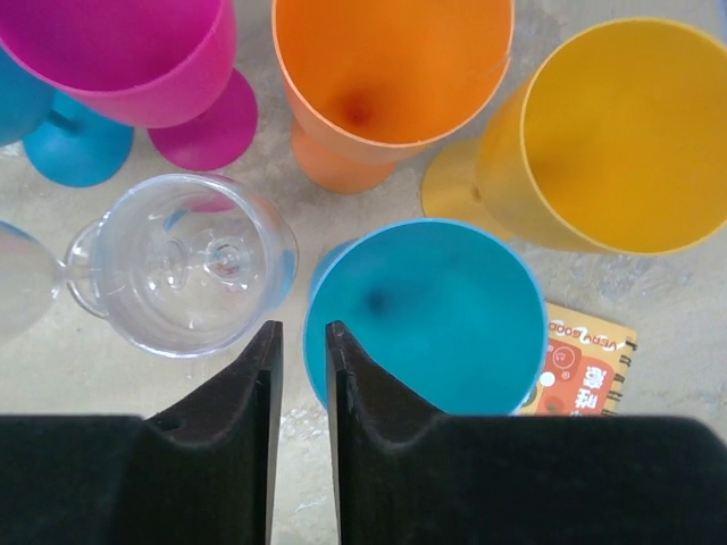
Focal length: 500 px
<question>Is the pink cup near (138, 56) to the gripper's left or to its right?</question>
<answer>left</answer>
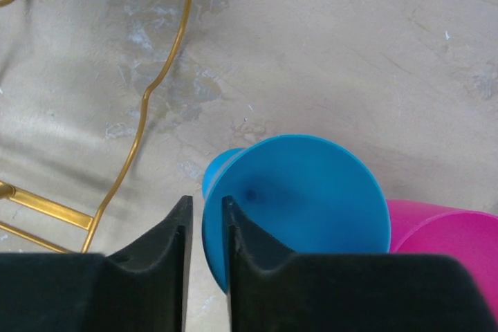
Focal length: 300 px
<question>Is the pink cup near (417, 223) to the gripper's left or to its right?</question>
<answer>right</answer>
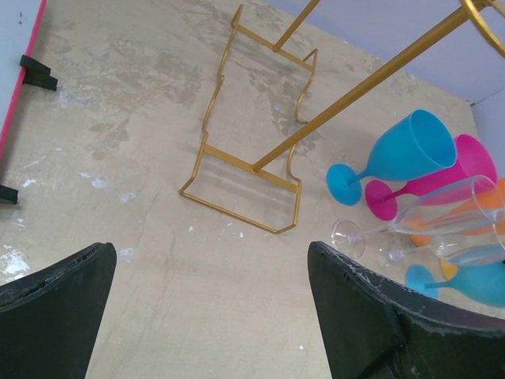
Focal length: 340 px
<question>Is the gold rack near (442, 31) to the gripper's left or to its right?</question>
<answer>right</answer>
